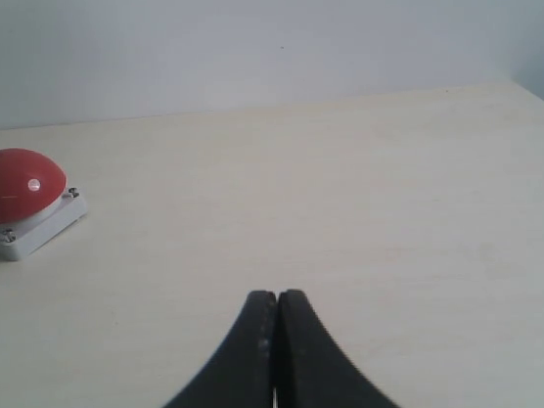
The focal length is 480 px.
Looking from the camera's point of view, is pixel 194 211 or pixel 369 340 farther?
pixel 194 211

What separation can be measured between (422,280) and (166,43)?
1.435 ft

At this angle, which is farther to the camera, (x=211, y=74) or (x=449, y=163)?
(x=211, y=74)

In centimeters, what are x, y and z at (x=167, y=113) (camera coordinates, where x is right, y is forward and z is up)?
(-14.7, 67.7, 12.7)

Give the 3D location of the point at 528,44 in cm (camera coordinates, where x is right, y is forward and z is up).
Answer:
(36.0, 67.5, 22.4)

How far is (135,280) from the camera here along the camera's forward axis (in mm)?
400

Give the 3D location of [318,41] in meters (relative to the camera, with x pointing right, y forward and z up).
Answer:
(0.062, 0.638, 0.216)

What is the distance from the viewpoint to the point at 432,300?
365 millimetres

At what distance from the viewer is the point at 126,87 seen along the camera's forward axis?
25.55 inches

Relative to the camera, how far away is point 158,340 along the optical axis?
1.142 ft

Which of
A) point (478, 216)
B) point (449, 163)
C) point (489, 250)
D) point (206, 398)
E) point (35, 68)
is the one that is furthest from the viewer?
point (35, 68)

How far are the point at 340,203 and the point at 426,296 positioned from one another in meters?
0.14

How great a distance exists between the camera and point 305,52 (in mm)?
646

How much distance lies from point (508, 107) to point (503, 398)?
1.496ft

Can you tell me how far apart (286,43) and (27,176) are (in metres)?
0.36

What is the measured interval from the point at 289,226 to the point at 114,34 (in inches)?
13.93

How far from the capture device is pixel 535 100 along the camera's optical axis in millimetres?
654

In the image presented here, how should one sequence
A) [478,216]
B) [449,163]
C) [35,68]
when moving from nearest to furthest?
[478,216]
[449,163]
[35,68]

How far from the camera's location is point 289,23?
62.0cm

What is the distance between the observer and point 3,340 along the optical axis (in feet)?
1.17

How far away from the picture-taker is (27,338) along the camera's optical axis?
0.36 m

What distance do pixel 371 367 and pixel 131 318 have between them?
17.8cm

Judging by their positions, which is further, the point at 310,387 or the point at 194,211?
the point at 194,211
